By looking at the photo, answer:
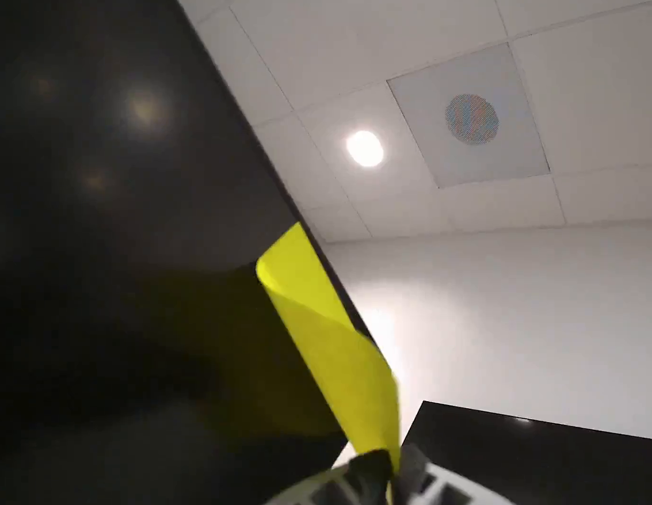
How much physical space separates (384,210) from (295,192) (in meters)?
0.68

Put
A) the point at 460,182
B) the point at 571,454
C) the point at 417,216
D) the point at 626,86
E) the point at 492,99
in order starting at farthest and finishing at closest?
the point at 417,216, the point at 460,182, the point at 492,99, the point at 626,86, the point at 571,454

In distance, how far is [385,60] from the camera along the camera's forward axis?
6.961ft

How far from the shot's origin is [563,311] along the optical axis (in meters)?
1.69

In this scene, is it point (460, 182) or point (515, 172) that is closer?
point (515, 172)

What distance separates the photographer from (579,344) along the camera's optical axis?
1.53 meters

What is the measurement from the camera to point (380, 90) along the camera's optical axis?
7.365 ft

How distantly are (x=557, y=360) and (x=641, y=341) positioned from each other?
0.29 m

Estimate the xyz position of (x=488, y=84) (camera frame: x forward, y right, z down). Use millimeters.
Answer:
(1902, 652, -708)

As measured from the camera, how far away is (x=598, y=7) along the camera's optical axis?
146.2cm

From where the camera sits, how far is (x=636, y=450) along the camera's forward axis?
1.02 m

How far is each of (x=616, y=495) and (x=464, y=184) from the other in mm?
1649

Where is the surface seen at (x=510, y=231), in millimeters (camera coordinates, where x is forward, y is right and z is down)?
(2288, 926, -131)

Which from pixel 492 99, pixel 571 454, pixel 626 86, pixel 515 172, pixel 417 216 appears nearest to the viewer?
pixel 571 454

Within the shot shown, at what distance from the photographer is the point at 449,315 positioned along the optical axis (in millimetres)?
2038

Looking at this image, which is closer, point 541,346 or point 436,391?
point 541,346

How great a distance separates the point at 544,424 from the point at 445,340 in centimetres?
72.3

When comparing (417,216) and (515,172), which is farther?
(417,216)

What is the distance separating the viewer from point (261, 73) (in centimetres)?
261.9

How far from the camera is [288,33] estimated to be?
7.660 feet

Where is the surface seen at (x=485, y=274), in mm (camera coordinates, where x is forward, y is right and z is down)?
(2129, 743, 85)

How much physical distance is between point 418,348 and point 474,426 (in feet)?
2.09

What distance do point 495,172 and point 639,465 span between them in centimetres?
148.2
